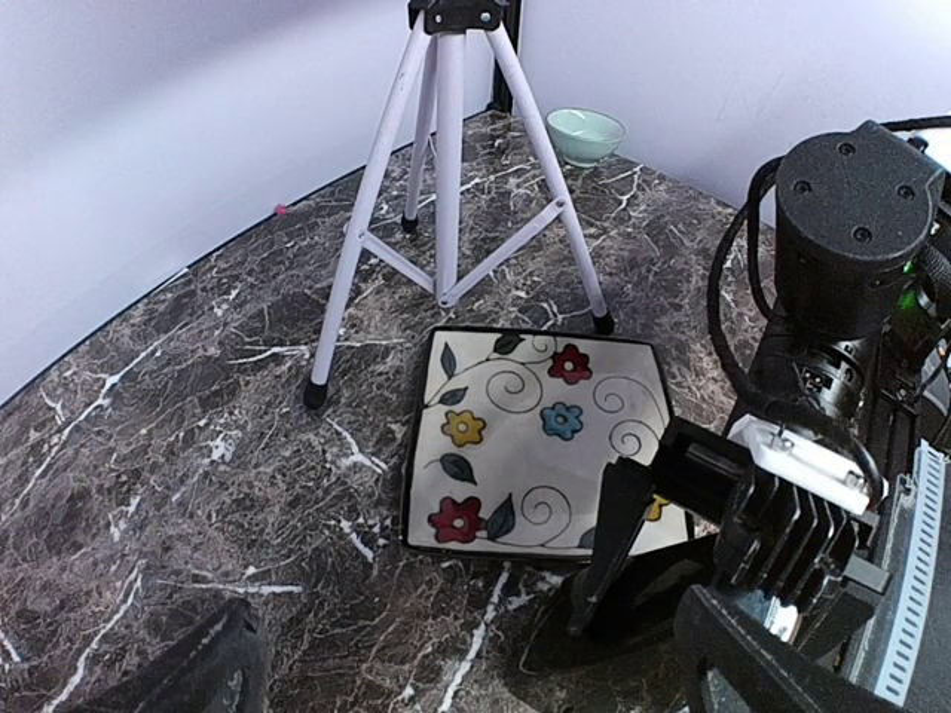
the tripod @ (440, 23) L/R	left
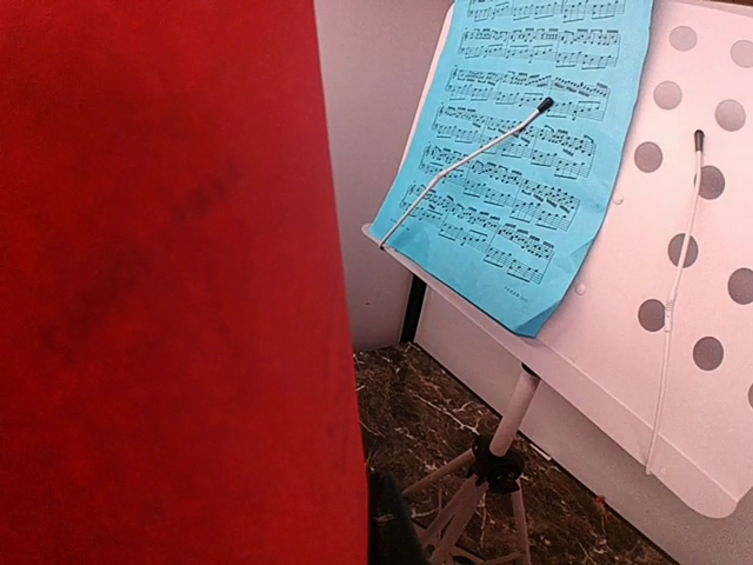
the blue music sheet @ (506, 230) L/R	right
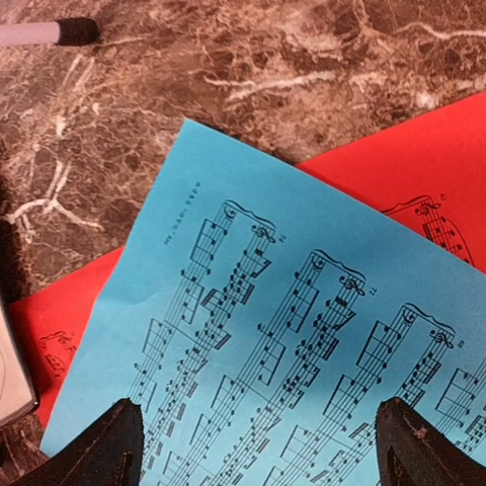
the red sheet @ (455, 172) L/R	right
